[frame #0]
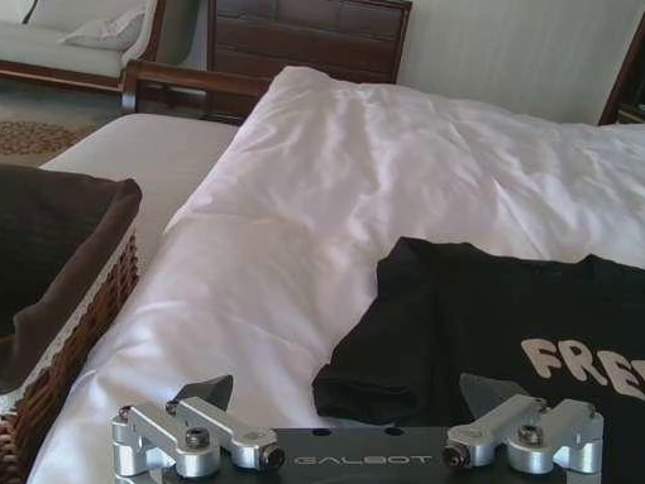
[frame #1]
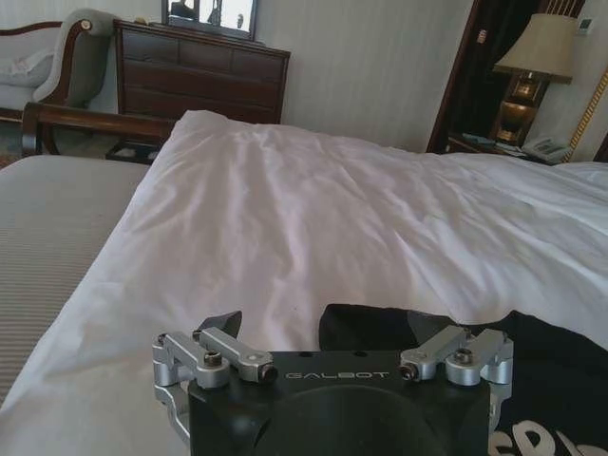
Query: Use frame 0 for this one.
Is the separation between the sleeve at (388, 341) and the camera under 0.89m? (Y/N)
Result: Y
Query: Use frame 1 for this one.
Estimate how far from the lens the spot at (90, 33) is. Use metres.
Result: about 2.13m
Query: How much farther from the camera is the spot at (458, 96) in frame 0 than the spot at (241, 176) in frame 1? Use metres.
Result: 2.67m
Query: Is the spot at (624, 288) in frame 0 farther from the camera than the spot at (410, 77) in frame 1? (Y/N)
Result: N
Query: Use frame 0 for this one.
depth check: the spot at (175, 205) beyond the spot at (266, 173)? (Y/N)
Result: Y
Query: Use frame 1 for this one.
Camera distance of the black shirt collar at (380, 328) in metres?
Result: about 0.40m
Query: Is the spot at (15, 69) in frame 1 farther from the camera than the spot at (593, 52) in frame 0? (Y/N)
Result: N
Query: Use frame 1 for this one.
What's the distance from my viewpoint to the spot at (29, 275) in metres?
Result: about 0.67m
